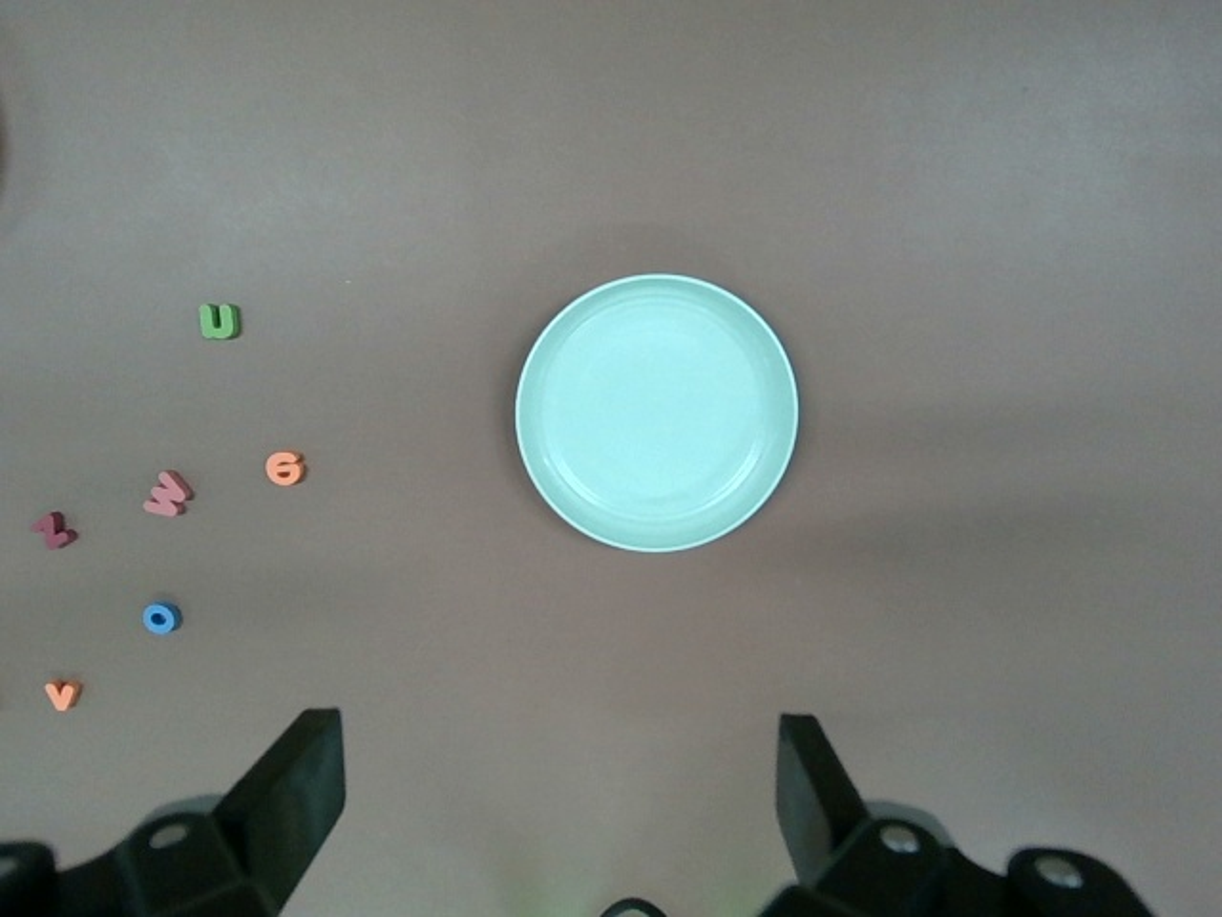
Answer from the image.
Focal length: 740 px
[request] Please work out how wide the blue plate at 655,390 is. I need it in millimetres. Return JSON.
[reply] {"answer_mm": 197}
